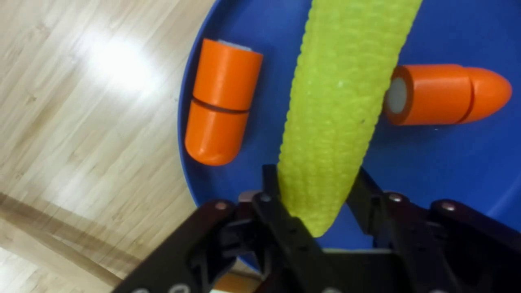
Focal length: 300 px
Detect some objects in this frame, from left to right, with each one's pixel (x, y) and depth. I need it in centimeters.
orange toy carrot piece: [227, 75]; 15.1 cm
orange toy carrot piece: [418, 95]; 16.4 cm
blue plate: [477, 165]; 21.8 cm

